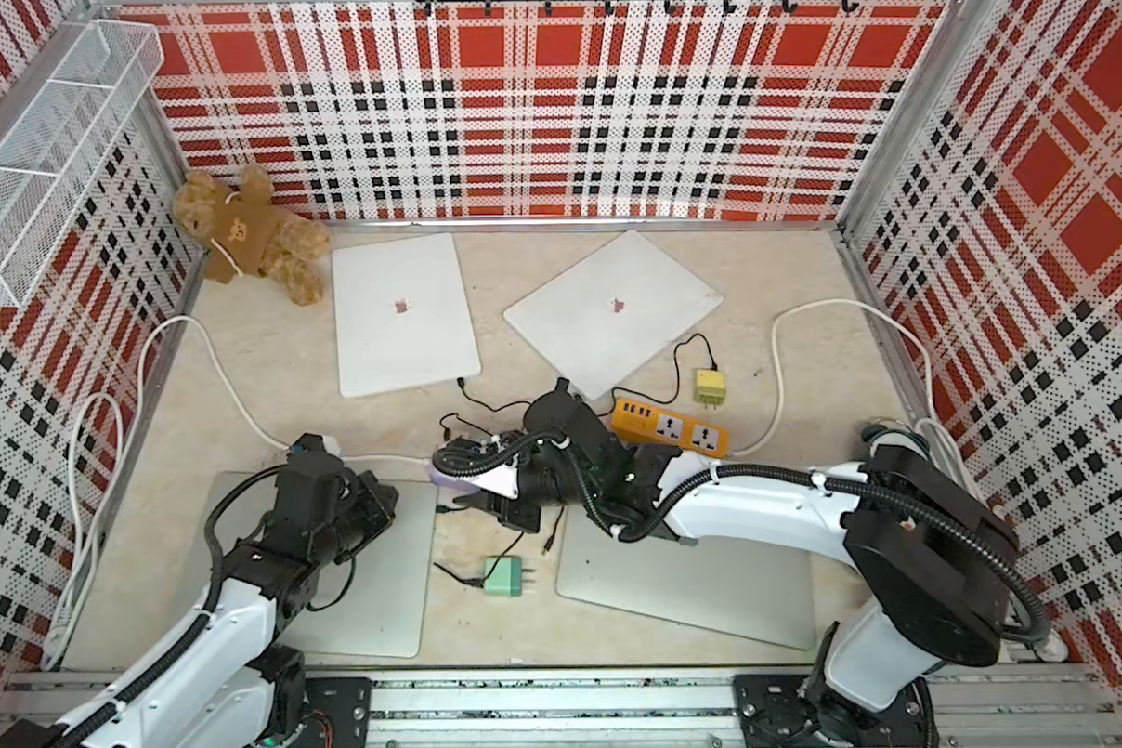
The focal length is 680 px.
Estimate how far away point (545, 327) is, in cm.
110.8
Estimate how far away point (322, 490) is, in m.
0.68
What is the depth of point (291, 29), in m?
0.98
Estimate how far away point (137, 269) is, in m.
1.07
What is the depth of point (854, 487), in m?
0.49
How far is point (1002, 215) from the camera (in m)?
0.91
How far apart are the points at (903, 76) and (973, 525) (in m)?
0.81
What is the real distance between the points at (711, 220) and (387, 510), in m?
0.82
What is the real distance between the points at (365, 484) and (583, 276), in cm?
53.9
